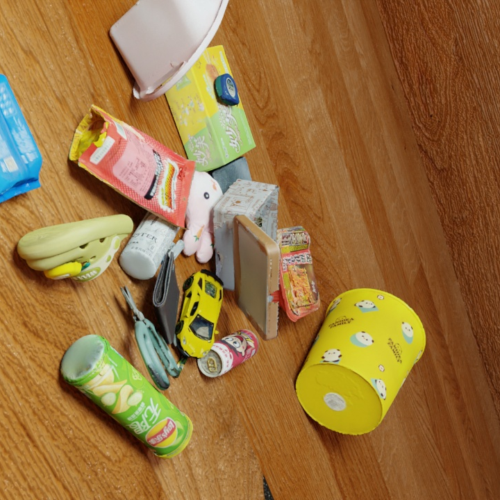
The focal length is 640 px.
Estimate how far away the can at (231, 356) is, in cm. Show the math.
Opposite edges: (199, 370), (255, 335)
True span across the view: about 11.3 cm
Span in the image = sqrt((255 - 199)^2 + (370 - 335)^2) = 66 px
Distance = focal length * true span / span in the image = 640 * 11.3 / 66 = 109.6 cm
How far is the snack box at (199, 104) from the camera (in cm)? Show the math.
Opposite edges: (203, 51), (238, 157)
True span across the view: about 20.8 cm
Span in the image = sqrt((238 - 203)^2 + (157 - 51)^2) = 112 px
Distance = focal length * true span / span in the image = 640 * 20.8 / 112 = 118.9 cm
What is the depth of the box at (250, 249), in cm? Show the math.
Opposite edges: (261, 182), (263, 338)
True span across the view: about 26.5 cm
Span in the image = sqrt((263 - 261)^2 + (338 - 182)^2) = 156 px
Distance = focal length * true span / span in the image = 640 * 26.5 / 156 = 108.7 cm
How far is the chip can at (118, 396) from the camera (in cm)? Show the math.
Opposite edges: (69, 347), (187, 443)
True span across the view: about 20.4 cm
Span in the image = sqrt((187 - 69)^2 + (443 - 347)^2) = 152 px
Distance = focal length * true span / span in the image = 640 * 20.4 / 152 = 85.9 cm
